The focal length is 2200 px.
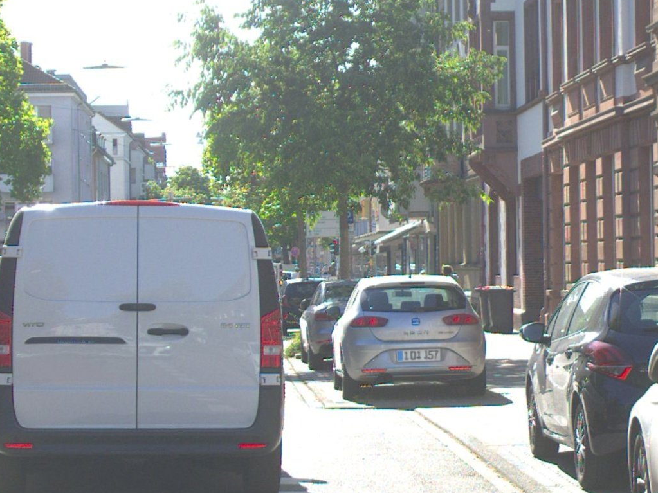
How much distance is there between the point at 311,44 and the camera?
3986cm

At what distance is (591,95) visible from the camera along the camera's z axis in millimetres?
42428

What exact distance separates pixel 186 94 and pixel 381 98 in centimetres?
411

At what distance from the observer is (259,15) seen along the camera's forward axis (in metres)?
42.7

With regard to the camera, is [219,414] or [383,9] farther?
[383,9]

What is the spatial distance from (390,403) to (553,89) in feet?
84.1

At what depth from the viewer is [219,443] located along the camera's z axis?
43.0ft

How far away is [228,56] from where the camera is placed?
41633 millimetres

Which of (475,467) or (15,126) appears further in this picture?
(15,126)

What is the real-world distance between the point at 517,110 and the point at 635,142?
46.0ft

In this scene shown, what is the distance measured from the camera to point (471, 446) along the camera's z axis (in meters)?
18.6

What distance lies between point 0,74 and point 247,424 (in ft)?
112

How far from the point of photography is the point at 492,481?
15.6 m

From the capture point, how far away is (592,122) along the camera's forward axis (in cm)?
4158

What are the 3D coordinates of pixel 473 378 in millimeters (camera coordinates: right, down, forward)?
(1722, 1560, 26246)

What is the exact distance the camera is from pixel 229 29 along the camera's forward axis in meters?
42.2

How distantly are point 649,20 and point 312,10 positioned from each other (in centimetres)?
605

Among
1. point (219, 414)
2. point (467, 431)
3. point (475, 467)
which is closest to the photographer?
point (219, 414)

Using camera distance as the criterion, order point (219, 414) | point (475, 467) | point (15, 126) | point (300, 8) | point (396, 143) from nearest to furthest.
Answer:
point (219, 414)
point (475, 467)
point (396, 143)
point (300, 8)
point (15, 126)

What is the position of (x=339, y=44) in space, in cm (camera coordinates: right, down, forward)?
(19, -358, 3938)

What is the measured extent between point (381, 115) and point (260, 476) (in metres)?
27.6

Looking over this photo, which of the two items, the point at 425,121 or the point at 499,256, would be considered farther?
the point at 499,256

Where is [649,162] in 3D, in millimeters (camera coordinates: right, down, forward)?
(5425, -1405, 37250)
